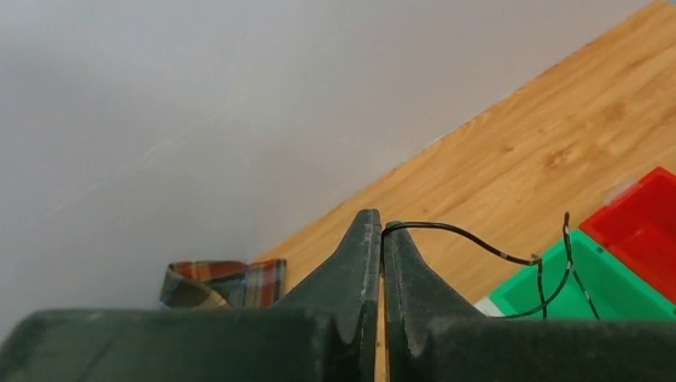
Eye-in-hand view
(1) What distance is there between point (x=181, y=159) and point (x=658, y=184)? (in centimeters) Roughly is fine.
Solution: about 53cm
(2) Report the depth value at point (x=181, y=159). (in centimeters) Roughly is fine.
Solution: about 61cm
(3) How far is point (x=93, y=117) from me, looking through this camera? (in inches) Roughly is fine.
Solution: about 21in
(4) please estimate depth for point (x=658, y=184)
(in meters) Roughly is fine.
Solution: about 0.53m
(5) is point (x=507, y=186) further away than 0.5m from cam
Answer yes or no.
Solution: yes
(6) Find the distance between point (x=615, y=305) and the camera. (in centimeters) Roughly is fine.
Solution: about 52cm
